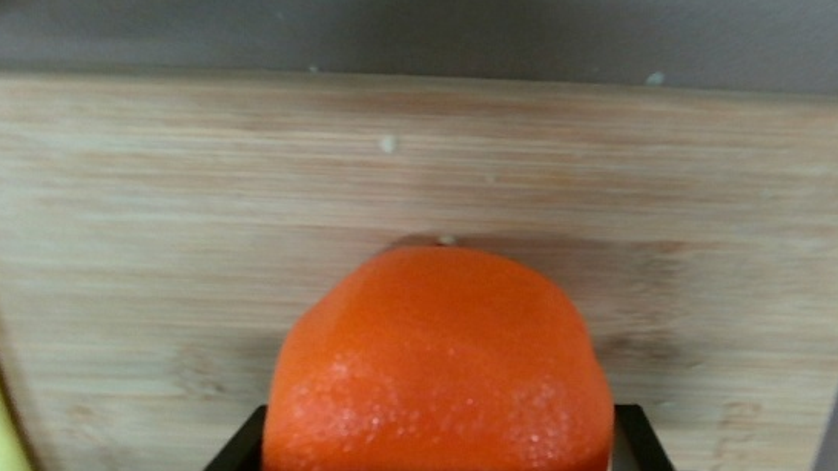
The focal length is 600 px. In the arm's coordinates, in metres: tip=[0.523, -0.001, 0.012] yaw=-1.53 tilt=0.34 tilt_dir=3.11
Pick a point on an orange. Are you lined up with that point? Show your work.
Orange: pixel (441, 398)
Where the gripper would land: (451, 413)
Gap right in the image ~ 0.004 m
Gap up in the image ~ 0.050 m
Image right, in the arm's axes = (cos(yaw), sin(yaw)) = (cos(-1.53), sin(-1.53)) = (0.041, -0.999)
Image up, in the arm's axes = (-sin(yaw), cos(yaw)) = (0.999, 0.041)
Move = gap right * image right + gap up * image up = 0.004 * (0.041, -0.999) + 0.050 * (0.999, 0.041) = (0.050, -0.002) m
Goal = tip + move = (0.523, -0.001) + (0.050, -0.002) = (0.573, -0.003) m
Distance to move = sqrt(0.050**2 + (-0.002)**2) = 0.050 m
Lined up (within 0.02 m)? 0.050 >= 0.02, so no
